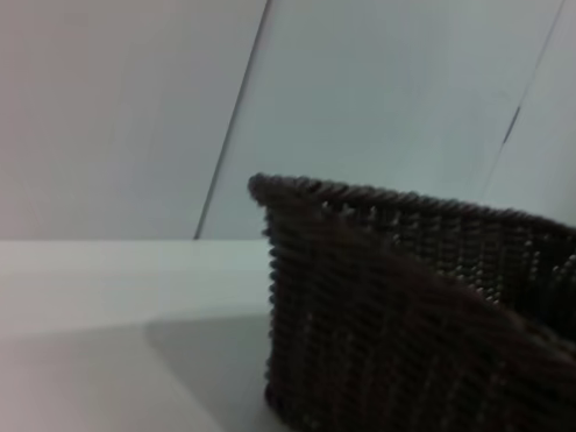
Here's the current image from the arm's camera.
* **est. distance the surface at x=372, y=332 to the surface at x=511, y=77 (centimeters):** 47.3
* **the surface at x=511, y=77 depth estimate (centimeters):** 70.8
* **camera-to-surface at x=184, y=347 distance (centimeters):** 42.4
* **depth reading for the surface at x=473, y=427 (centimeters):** 28.4
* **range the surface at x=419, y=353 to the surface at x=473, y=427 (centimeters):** 3.6
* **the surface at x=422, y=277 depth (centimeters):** 28.5
